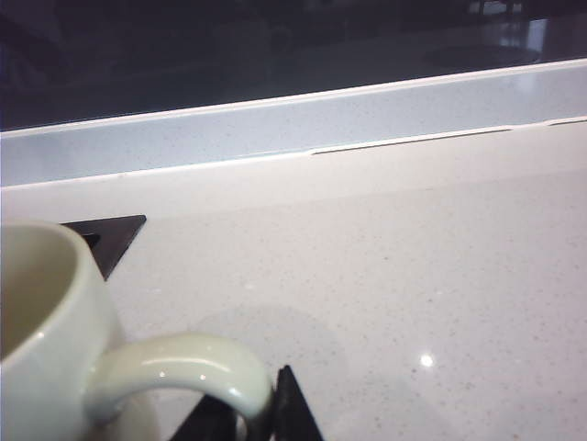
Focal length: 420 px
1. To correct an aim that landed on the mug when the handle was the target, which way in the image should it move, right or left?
Right
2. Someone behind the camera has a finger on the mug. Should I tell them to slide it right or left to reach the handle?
Right
